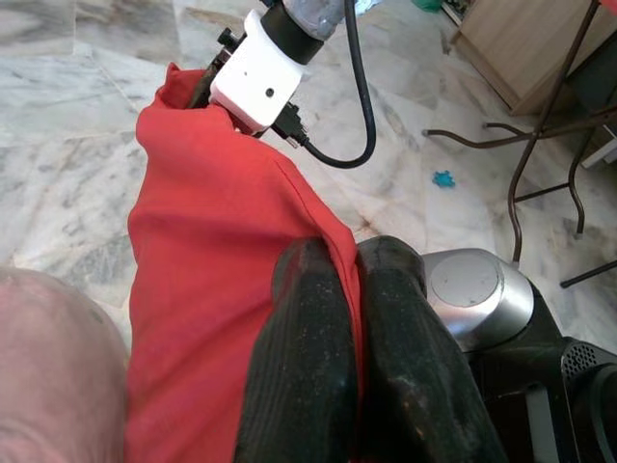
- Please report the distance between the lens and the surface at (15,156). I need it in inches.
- Looks like 35.4 in.
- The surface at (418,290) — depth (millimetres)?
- About 68 mm.
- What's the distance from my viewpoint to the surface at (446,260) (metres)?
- I'd say 0.352 m.
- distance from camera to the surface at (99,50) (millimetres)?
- The surface at (99,50) sits about 1163 mm away.
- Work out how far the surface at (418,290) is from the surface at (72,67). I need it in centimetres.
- 132.5 cm
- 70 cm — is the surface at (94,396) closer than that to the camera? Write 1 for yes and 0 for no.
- 1
